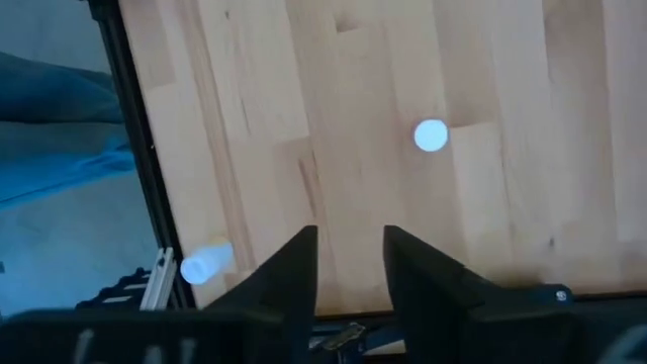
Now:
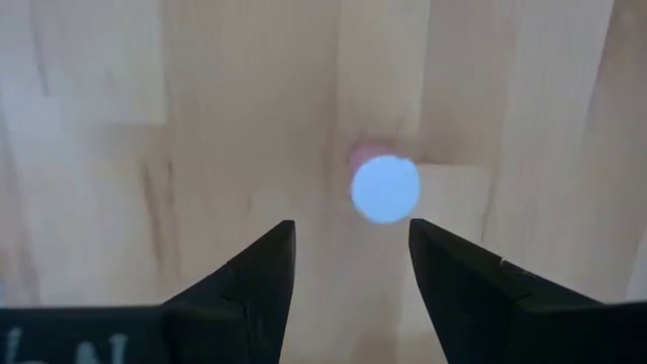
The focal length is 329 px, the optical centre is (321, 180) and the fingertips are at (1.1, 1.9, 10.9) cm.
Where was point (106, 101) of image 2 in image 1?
[279, 130]
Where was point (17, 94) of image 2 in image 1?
[236, 137]
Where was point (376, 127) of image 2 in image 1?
[423, 111]
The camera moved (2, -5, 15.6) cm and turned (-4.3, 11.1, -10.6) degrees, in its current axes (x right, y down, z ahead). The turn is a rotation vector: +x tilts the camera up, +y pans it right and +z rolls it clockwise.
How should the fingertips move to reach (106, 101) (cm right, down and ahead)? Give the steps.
Match in image 1: (279, 130)
Lens distortion: small
Corrected for the turn = (279, 130) rotated by (4.3, -11.1, 10.6) degrees = (224, 88)
Shift in x = 224 - 106 = 118 px
Pixels from centre = 224 - 321 = -97 px
Depth = (focal length * move right - pixels from centre * move ahead) / shift = (329 * 2 - (-97) * 15.6) / 118 = (658 - (-1513.2)) / 118 = 2171.2 / 118 = 18.4 cm
Right of the camera ≈ -12.2 cm
Down from the camera ≈ -4.5 cm
From the fingertips = (right, down, depth) - fingertips = (-12.2, -4.5, 18.4) - (1.1, 1.9, 10.9) = (-13.3, -6.4, 7.5) cm
Is that point where the fingertips would close? no
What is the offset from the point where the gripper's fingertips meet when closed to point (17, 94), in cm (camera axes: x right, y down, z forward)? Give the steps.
Match in image 1: (236, 137)
Lens distortion: small
Corrected for the turn = (236, 137) rotated by (4.3, -11.1, 10.6) degrees = (175, 85)
Shift in x = 175 - 17 = 158 px
Pixels from centre = 175 - 321 = -146 px
Depth = (focal length * move right - pixels from centre * move ahead) / shift = (329 * 2 - (-146) * 15.6) / 158 = (658 - (-2277.6)) / 158 = 2935.6 / 158 = 18.6 cm
Right of the camera ≈ -17.4 cm
Down from the camera ≈ -4.9 cm
From the fingertips = (right, down, depth) - fingertips = (-17.4, -4.9, 18.6) - (1.1, 1.9, 10.9) = (-18.5, -6.8, 7.7) cm
Is that point where the fingertips would close? no
